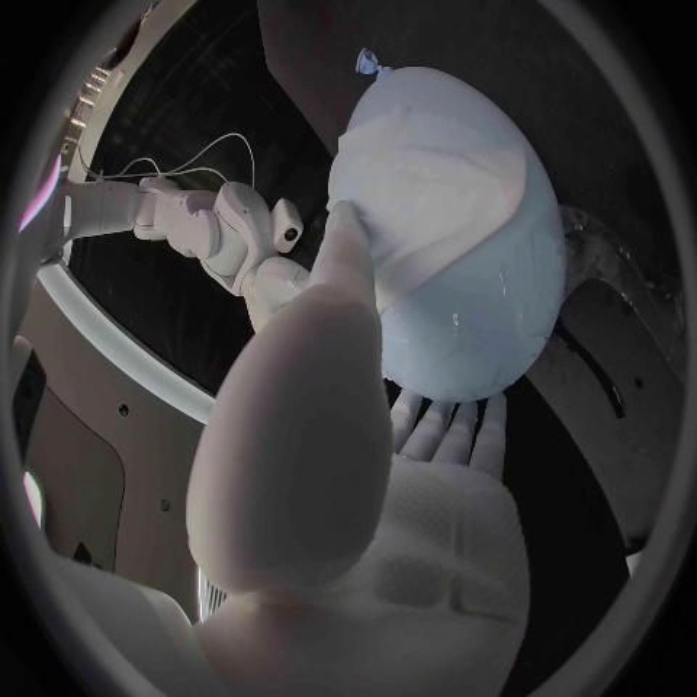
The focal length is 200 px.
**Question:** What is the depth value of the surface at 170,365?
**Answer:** Close to 45 inches.

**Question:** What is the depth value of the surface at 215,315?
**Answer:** Close to 41 inches.

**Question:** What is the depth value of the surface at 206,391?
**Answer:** Close to 54 inches.

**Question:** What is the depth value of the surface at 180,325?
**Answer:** Close to 39 inches.

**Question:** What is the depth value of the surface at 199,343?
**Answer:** Close to 44 inches.

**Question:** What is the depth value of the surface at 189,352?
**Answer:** Close to 45 inches.

